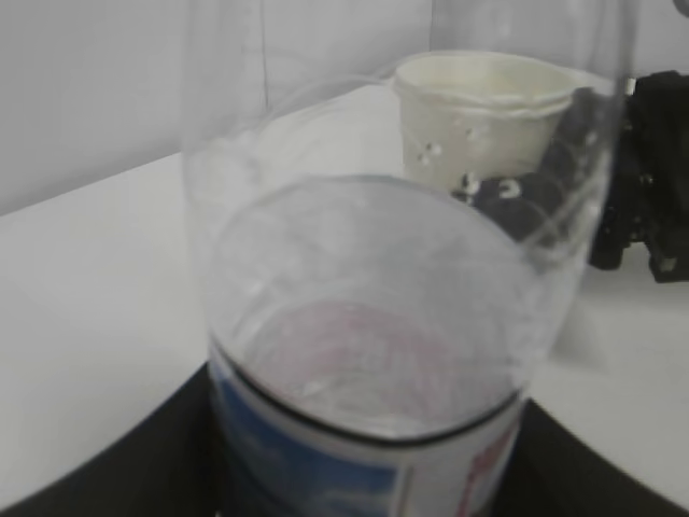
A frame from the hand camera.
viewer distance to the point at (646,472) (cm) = 19.7
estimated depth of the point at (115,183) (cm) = 38.6
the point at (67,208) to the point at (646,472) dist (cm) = 35.0
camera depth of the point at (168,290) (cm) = 28.2
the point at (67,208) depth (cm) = 35.3
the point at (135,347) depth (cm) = 24.5
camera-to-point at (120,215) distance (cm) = 34.7
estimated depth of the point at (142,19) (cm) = 39.1
